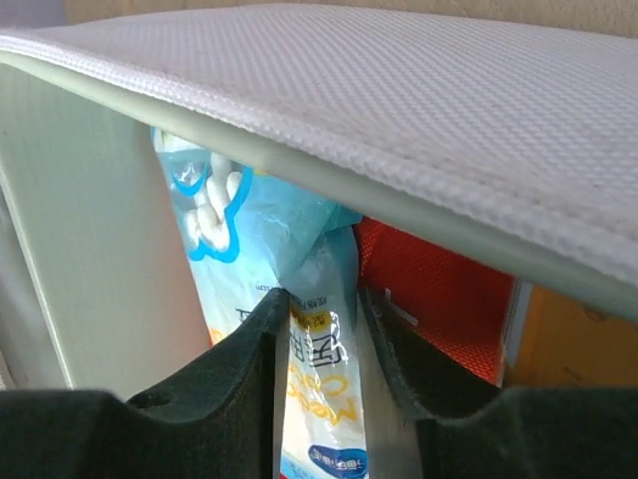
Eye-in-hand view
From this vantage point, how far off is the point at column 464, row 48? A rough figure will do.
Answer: 4 inches
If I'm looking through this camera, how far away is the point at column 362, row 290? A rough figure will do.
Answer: 6 inches
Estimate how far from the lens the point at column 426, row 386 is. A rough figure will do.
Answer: 3 inches
